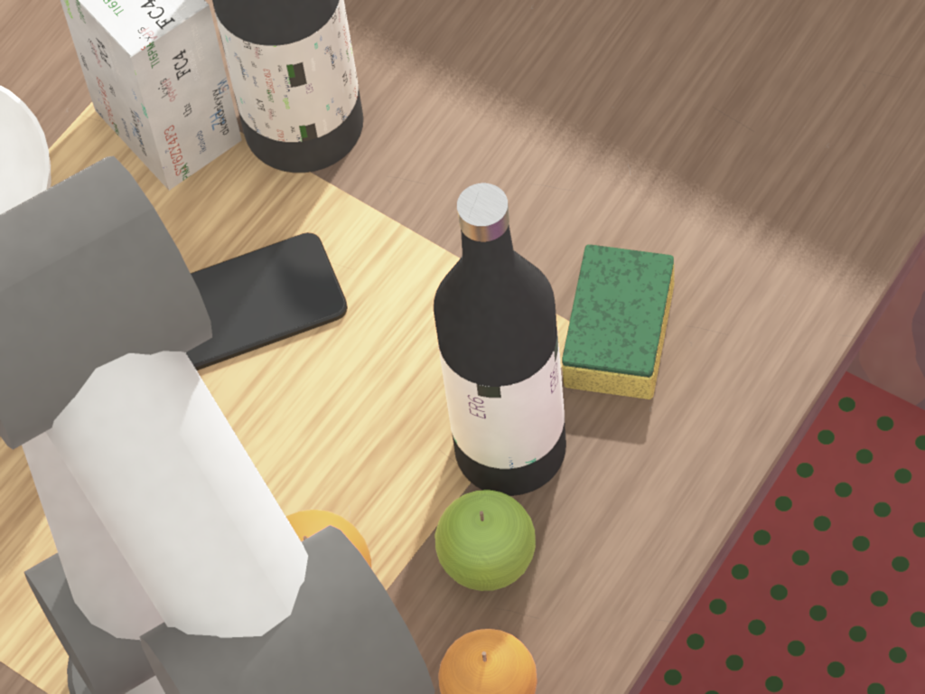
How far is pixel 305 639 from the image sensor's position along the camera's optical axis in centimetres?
128.2

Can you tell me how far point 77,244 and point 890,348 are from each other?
1.56 metres

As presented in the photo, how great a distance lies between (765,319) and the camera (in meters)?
1.98

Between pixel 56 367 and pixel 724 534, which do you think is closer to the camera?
pixel 56 367

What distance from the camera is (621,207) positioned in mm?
2029

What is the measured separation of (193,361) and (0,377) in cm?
74.6

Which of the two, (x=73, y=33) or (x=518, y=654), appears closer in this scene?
(x=518, y=654)

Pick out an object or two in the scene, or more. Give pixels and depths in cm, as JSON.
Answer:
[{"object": "bottle", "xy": [499, 354], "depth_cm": 175.7}]

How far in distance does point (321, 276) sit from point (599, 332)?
0.682 feet

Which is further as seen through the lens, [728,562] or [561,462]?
[728,562]

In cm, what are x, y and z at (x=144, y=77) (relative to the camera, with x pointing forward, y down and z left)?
(194.6, -18.3, 21.6)

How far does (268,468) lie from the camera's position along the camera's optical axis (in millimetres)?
1943

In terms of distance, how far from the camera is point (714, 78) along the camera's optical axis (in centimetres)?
207.9

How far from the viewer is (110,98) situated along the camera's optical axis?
2.04m

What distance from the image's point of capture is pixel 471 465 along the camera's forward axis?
1902 millimetres

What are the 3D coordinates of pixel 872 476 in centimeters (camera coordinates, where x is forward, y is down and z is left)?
(272.1, 12.3, -38.9)

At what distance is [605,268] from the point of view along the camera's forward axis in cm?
196.1

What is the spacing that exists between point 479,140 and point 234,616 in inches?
32.97
